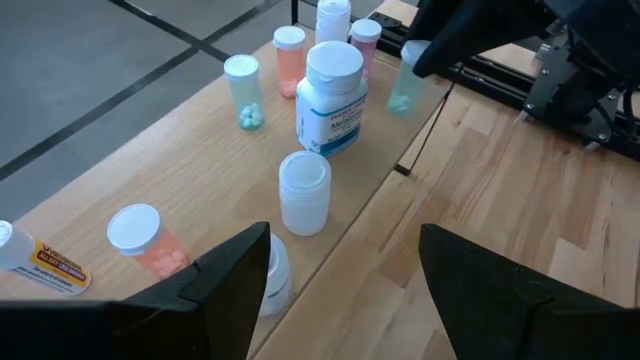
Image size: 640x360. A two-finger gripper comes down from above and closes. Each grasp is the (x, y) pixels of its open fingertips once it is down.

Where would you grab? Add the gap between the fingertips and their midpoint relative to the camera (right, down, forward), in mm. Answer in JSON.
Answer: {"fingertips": [[204, 94], [287, 92]], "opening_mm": 69, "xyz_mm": [-64, -75, 271]}

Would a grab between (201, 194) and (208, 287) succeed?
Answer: No

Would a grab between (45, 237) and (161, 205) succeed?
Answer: No

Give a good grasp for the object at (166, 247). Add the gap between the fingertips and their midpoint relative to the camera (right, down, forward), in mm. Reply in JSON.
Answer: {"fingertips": [[119, 279], [188, 219]], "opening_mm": 49, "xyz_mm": [-100, 39, 194]}

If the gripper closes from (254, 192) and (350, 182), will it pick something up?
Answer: Yes

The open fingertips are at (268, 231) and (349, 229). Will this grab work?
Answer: No

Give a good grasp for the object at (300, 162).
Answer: [[264, 196], [344, 196]]

